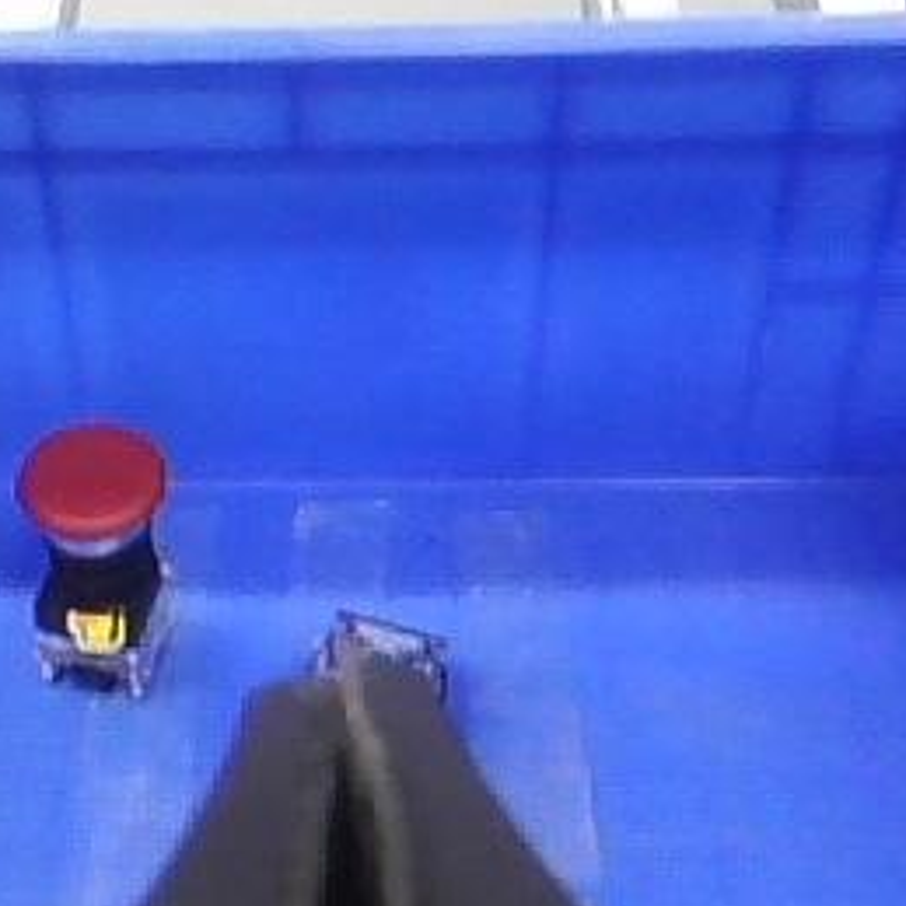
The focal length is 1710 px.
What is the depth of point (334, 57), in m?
0.433
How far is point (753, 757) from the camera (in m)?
0.452
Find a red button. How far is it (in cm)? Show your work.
Location: (89, 480)
Edge pixels: (19, 482), (166, 482)
Size in the image = 166 - 19 = 147 px
Actual size ~ 3.7 cm
Depth = focal length * actual size / size in the image = 1710 * 3.7 / 147 = 43.0 cm
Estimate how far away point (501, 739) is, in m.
0.458
